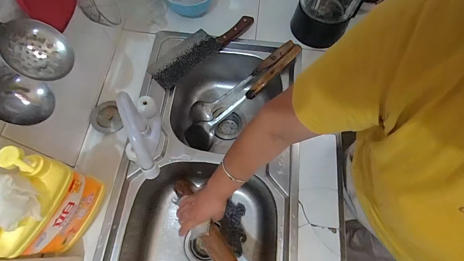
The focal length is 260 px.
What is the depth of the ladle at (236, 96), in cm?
71.5
